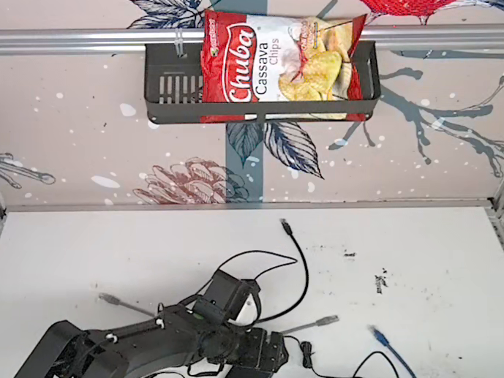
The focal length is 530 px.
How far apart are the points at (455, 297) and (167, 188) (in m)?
0.677
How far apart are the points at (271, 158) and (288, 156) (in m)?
0.038
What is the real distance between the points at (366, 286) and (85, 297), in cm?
57.7
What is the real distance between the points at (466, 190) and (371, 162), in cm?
25.0
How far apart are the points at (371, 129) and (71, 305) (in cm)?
73.9
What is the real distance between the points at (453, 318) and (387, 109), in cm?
45.2
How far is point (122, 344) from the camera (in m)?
0.568
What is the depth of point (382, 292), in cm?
109.3
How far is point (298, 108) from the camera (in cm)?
90.9
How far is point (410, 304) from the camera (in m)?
1.070
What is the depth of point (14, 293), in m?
1.090
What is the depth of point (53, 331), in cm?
54.5
